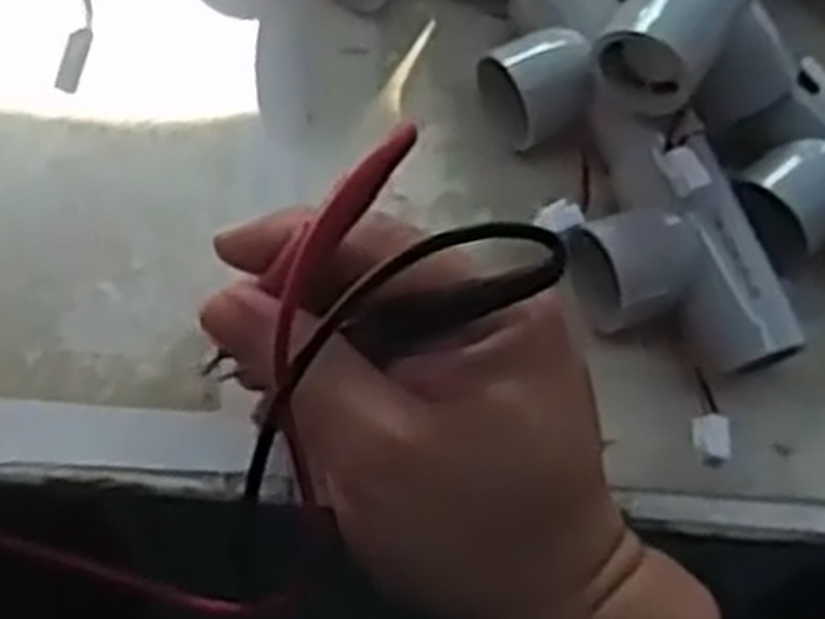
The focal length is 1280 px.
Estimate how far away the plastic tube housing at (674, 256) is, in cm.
41.1
